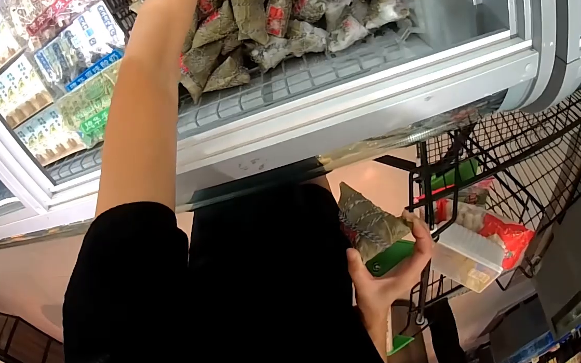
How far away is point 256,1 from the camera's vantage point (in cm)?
49.9

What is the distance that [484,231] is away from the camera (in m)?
0.566

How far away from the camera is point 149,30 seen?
24.2 centimetres

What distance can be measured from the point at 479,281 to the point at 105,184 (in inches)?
28.74

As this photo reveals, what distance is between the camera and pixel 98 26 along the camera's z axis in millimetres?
476

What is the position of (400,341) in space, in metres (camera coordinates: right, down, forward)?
(0.304, 0.427, 0.740)

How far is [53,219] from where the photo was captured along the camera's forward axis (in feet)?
1.294

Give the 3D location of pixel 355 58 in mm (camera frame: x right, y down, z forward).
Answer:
(119, -210, 525)

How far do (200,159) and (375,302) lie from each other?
0.866 feet

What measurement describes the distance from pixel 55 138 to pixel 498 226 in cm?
103.3

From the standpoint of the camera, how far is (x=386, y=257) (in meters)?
0.407

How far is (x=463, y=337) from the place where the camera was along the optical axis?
15.208 feet

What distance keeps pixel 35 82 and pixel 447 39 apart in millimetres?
833

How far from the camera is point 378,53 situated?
1.703 ft

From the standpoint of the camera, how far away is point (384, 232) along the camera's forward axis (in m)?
0.340

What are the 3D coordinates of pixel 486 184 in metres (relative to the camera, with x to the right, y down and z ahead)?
(0.426, 0.022, 0.597)
